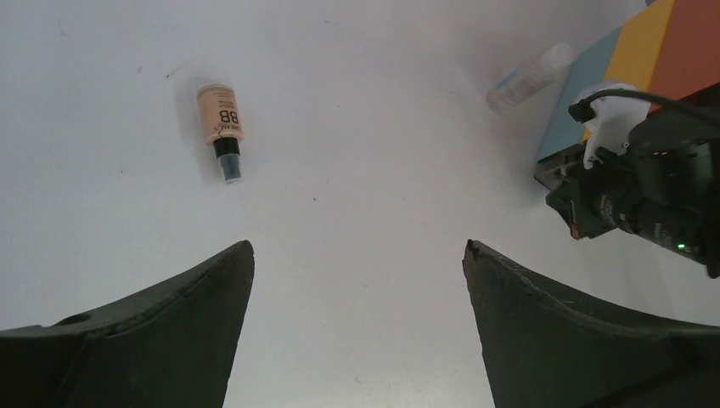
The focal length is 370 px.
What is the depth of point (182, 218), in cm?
35.0
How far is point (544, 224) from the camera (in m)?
0.494
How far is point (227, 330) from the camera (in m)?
0.119
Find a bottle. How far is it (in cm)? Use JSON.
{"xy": [531, 78], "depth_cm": 44.0}
